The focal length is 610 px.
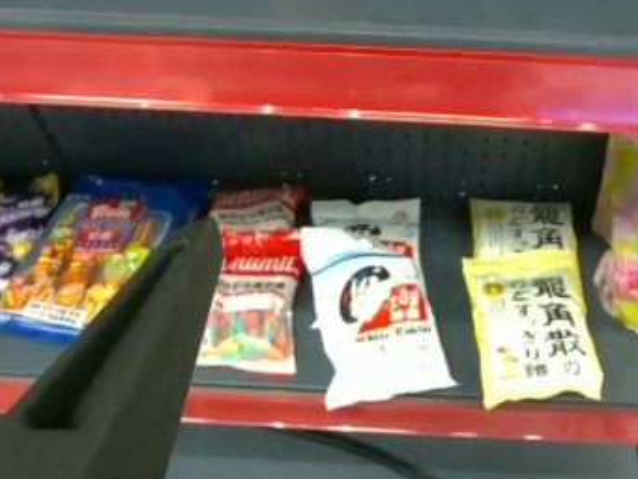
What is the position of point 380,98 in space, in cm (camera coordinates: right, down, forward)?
(3.1, -6.9, 30.3)

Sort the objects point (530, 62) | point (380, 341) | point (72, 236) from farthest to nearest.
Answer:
point (72, 236)
point (380, 341)
point (530, 62)

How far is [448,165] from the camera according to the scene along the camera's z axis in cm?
67.5

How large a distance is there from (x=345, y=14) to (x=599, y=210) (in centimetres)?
43.4

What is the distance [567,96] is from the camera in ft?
0.920

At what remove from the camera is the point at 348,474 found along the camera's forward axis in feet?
2.873

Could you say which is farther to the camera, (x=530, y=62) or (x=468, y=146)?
(x=468, y=146)

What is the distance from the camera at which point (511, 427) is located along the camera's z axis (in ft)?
1.809

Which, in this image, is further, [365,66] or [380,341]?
[380,341]

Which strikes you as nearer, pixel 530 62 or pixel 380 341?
pixel 530 62

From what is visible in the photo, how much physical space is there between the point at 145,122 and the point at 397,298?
356mm

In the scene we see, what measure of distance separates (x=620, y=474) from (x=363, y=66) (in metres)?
0.773

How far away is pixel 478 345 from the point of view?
1.904ft

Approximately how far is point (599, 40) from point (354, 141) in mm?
412

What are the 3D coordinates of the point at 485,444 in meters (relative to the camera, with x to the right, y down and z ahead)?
(0.245, 0.303, 0.866)

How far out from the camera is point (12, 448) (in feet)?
0.263

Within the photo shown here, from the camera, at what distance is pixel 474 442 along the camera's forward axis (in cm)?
87.2

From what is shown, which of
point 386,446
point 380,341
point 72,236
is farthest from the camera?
point 386,446

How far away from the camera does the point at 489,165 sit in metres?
0.663

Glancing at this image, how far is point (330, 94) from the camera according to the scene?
1.015 feet

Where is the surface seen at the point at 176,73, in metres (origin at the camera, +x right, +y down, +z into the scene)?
(-0.069, -0.083, 0.326)

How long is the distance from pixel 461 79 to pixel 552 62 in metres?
0.043

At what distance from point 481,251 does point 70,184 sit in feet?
1.652
